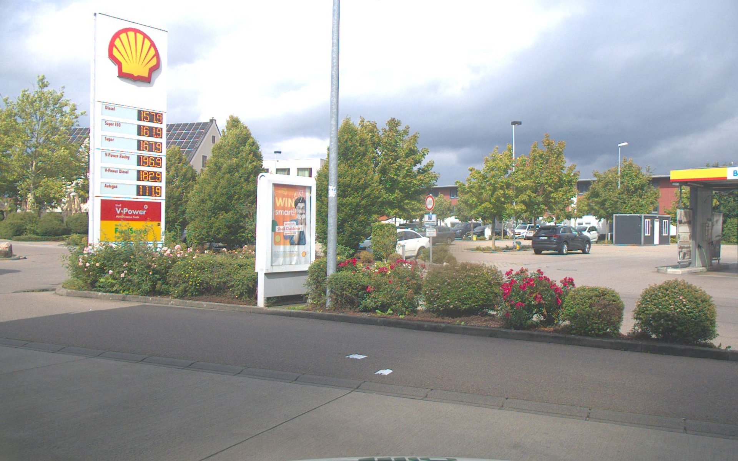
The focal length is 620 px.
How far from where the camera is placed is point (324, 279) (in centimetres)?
1265

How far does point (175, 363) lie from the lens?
749 cm

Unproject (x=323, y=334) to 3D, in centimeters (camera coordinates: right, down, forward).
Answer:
(-79, 157, 948)

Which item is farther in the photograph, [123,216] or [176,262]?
[123,216]

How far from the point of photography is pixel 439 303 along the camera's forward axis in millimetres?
10383

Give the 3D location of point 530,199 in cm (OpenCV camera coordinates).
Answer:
(1048, -173, 4197)

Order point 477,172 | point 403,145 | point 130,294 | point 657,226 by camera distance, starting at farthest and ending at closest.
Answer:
point 657,226 → point 477,172 → point 403,145 → point 130,294

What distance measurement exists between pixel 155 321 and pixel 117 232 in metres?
7.24

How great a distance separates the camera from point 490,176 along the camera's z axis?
38563mm

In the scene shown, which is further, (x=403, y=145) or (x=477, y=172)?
(x=477, y=172)

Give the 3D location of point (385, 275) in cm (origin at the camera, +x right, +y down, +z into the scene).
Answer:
(20, 91, 1224)

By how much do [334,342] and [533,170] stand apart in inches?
1416

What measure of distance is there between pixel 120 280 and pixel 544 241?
86.0 feet

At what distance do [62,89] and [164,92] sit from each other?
5283 centimetres

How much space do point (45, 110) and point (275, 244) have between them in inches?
2192

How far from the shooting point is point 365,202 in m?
26.5

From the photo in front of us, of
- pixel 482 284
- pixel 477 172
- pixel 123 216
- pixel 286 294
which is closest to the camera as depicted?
pixel 482 284

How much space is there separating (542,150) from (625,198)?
13.2 metres

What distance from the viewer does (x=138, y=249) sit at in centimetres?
1394

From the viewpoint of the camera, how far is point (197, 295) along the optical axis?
44.1 ft

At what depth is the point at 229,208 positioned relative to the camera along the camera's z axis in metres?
32.1

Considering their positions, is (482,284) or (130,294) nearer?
(482,284)

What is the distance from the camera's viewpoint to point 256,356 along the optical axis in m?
7.73
